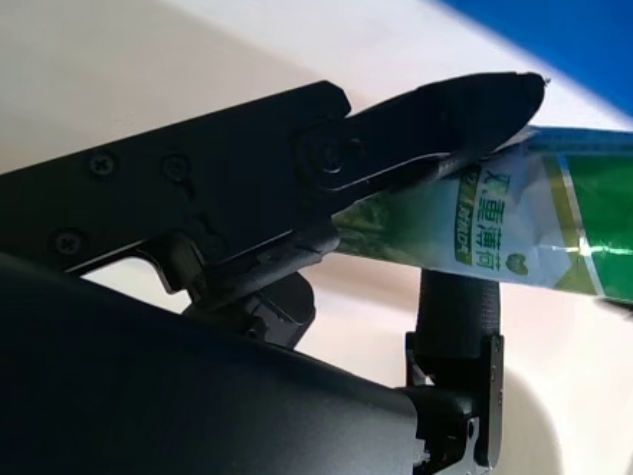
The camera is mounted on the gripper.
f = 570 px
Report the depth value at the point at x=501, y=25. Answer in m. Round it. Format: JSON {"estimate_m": 0.18}
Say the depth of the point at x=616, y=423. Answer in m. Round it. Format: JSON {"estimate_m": 0.98}
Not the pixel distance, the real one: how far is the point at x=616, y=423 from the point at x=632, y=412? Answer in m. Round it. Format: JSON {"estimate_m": 0.04}
